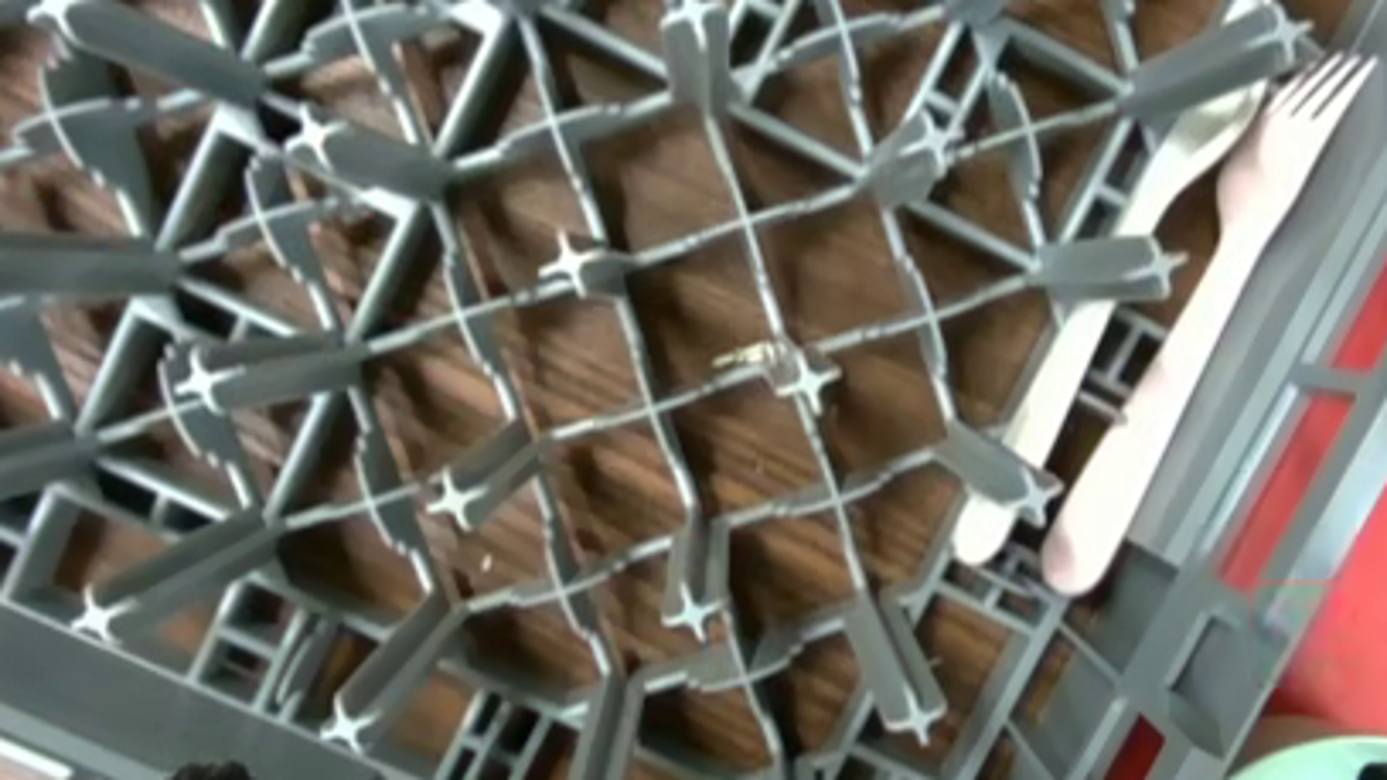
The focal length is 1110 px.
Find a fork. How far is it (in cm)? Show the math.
Location: (1269, 168)
Edges: (1051, 585), (1331, 55)
Apparent span = √((1331 − 1051)² + (585 − 55)²) = 599 px
True span ≈ 15.7 cm
Depth = focal length × true span ÷ apparent span = 1110 × 15.7 ÷ 599 = 29.1 cm
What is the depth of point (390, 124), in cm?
28.3
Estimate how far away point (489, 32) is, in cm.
27.8
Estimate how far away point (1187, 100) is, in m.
0.269
